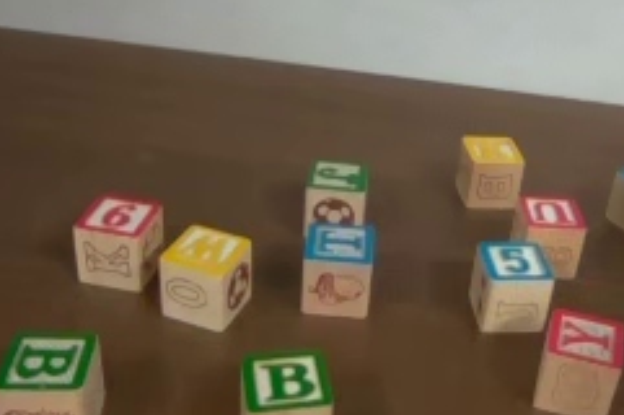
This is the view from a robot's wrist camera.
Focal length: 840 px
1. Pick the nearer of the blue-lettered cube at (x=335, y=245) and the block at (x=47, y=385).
Looks like the block.
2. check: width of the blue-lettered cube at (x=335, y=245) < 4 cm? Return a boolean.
true
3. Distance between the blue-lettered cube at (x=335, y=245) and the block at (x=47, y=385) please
My estimate is 5.2 in.
